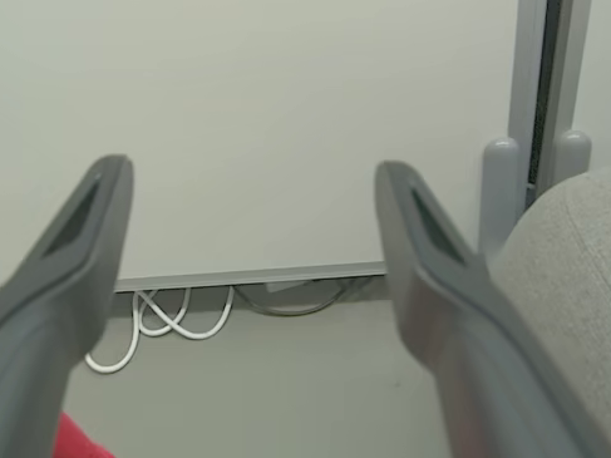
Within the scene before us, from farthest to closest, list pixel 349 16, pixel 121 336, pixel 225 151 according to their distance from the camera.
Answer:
pixel 121 336 → pixel 225 151 → pixel 349 16

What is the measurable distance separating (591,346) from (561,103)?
0.413 m

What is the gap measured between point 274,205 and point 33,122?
0.955ft

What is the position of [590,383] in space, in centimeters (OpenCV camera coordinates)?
(14.5, 7.8, 33.7)

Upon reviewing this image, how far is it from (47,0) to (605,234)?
0.537 m

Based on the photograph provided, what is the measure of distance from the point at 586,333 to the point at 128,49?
0.492m

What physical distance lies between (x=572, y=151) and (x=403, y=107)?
20.5 cm

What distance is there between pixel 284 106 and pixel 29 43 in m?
0.278

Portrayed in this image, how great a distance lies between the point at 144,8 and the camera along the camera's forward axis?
592mm

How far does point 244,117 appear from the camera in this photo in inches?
26.25

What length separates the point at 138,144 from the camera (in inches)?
26.65

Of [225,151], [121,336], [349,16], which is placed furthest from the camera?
[121,336]

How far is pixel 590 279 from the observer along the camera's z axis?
371 mm

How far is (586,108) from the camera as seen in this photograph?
68.9 cm

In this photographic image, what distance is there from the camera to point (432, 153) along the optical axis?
70.6 cm

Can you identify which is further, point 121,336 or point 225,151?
point 121,336

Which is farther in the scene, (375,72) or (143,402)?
(143,402)

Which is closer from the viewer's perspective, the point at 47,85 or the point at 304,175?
the point at 47,85

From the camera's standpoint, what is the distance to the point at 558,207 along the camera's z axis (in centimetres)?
43.9

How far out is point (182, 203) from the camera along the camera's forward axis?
0.726 metres

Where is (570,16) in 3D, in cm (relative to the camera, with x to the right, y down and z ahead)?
(27.2, -21.8, 62.6)

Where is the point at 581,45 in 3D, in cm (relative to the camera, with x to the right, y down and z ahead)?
(28.9, -19.3, 64.5)

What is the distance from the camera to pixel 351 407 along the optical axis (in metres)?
0.718
